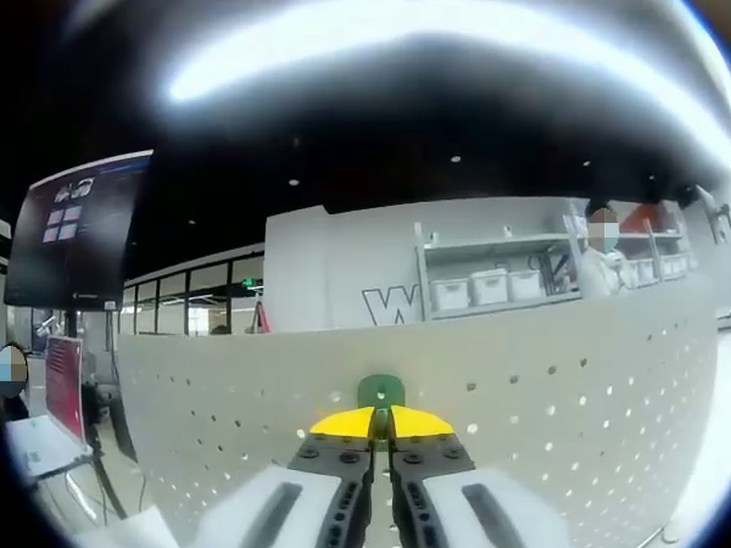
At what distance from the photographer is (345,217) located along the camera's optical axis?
2.993 metres

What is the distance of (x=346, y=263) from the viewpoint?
2.832m

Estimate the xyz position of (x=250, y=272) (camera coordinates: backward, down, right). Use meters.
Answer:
(-3.535, -0.042, -1.697)

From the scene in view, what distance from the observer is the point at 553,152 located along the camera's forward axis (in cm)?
202.7

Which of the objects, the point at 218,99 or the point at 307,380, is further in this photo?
the point at 218,99

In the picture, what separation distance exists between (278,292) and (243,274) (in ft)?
4.135

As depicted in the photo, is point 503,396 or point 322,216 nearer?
point 503,396

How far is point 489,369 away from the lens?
121mm

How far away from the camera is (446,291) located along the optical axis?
194.9 centimetres

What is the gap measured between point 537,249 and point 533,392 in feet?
9.048

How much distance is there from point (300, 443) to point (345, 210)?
302.9cm

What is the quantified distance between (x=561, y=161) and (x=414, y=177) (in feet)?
5.845

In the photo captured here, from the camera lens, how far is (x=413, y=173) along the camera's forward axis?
250.2 cm

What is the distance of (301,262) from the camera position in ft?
8.988

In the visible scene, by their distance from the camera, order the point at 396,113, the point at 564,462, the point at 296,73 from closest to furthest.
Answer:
the point at 564,462, the point at 296,73, the point at 396,113

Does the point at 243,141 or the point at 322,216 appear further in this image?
the point at 322,216

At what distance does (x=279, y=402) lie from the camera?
13.9 centimetres

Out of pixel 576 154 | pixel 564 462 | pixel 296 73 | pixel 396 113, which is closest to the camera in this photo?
pixel 564 462

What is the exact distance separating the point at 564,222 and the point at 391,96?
1.954 meters

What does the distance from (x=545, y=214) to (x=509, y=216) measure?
1.740ft

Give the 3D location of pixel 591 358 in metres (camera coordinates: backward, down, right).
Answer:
(-0.106, 0.050, 0.139)

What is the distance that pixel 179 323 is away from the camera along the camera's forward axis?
3.681 meters

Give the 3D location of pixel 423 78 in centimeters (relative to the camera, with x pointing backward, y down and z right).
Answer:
(-146.5, -145.5, 40.0)
